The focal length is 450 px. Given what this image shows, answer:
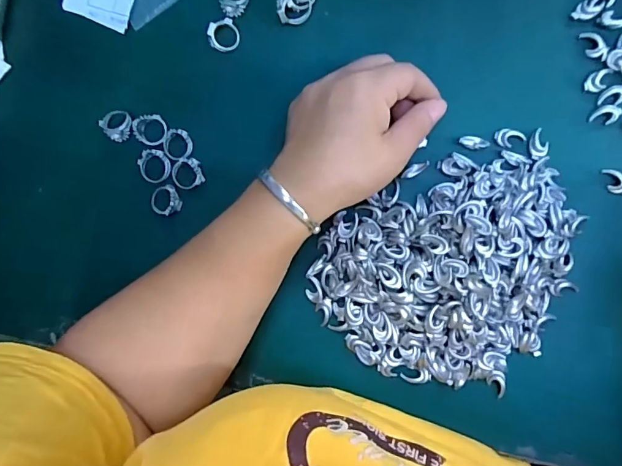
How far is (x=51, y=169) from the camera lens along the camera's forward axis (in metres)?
0.347

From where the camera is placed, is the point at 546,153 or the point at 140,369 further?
the point at 546,153

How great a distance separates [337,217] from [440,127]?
3.76 inches

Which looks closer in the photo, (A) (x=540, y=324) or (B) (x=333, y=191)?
(B) (x=333, y=191)

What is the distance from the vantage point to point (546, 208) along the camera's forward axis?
28.6cm

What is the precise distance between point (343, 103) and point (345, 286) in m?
0.124

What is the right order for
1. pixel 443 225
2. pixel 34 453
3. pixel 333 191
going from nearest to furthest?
pixel 34 453, pixel 333 191, pixel 443 225

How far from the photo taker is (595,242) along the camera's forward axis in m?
0.295

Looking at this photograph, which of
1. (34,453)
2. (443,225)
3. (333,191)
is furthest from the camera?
(443,225)

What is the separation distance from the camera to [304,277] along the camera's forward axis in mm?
317

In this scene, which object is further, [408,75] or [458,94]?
[458,94]

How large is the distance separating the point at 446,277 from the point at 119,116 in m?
0.258

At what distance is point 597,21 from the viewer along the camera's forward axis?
287mm

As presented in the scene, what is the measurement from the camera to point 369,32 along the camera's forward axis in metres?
0.319

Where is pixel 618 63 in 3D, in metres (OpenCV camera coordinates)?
(0.201, -0.111, 0.284)

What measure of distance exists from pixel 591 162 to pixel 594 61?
67 millimetres

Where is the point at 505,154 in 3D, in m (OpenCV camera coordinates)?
(0.131, -0.053, 0.295)

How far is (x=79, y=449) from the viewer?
0.209 metres

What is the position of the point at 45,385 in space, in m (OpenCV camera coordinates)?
(-0.128, 0.073, 0.223)

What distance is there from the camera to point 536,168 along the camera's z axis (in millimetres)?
292

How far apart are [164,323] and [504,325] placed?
0.215 meters

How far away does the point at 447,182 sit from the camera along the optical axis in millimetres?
302

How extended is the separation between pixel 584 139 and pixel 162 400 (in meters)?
0.314
